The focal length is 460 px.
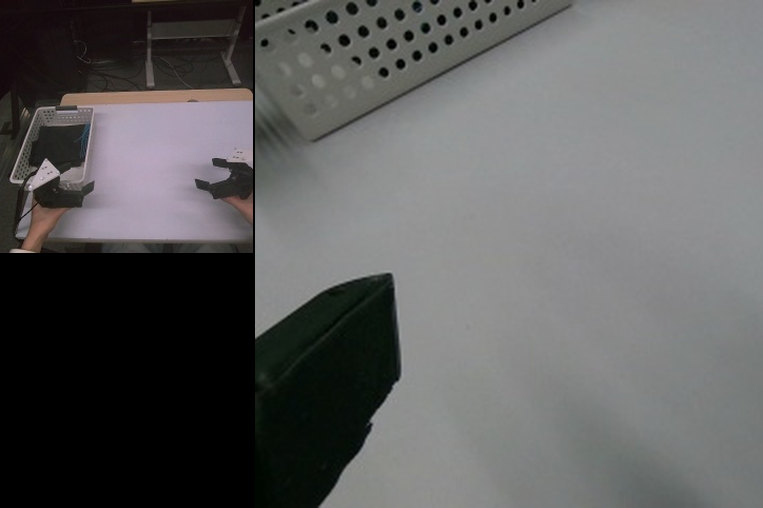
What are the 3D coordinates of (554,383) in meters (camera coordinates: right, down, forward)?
(0.018, 0.051, 0.180)

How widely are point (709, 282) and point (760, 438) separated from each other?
0.068 metres

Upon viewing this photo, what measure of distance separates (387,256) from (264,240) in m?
0.094

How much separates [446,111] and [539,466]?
27.0 centimetres

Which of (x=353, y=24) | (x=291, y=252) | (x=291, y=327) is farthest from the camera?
(x=353, y=24)

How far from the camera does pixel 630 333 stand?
0.604 feet

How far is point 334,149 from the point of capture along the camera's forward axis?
357 mm

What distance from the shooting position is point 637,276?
7.96 inches

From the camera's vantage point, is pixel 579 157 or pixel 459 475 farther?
pixel 579 157

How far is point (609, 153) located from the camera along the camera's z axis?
10.51 inches

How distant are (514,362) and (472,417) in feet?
0.088

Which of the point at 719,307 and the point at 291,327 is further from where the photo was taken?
the point at 719,307

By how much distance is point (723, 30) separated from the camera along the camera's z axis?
0.329 m

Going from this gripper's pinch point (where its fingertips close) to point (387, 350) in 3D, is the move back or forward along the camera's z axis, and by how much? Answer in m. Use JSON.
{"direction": "back", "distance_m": 0.023}

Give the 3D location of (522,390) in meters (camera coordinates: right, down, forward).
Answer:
(0.006, 0.054, 0.182)

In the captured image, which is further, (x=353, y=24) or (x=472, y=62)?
(x=472, y=62)

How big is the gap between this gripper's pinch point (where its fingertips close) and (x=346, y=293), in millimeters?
59

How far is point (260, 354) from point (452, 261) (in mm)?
178

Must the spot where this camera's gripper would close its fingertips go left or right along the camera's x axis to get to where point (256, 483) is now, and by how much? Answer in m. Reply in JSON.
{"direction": "left", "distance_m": 0.055}

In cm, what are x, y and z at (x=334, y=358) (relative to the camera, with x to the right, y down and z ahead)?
(-2.5, 1.6, 7.2)

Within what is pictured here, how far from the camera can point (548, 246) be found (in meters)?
0.231

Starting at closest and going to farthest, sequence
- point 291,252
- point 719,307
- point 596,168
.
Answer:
1. point 719,307
2. point 596,168
3. point 291,252

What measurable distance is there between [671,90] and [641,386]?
0.692 ft

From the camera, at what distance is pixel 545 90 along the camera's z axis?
0.336 metres

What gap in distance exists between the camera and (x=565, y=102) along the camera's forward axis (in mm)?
318

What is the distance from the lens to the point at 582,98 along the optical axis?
0.316m

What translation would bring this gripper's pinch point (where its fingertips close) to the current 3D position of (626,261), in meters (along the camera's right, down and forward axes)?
(0.030, -0.003, 0.100)
